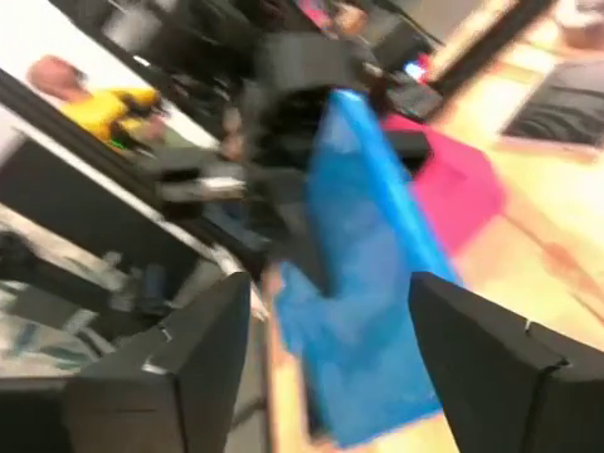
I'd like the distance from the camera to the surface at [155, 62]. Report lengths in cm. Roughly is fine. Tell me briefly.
From the viewpoint of this photo, the surface at [155, 62] is 25 cm away.
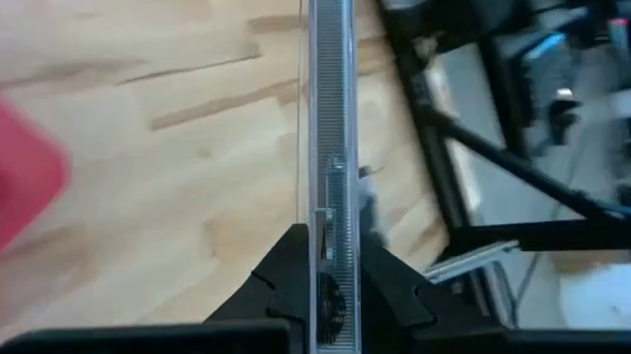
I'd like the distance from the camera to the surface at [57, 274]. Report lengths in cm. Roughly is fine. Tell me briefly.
From the viewpoint of this photo, the surface at [57, 274] is 26 cm away.
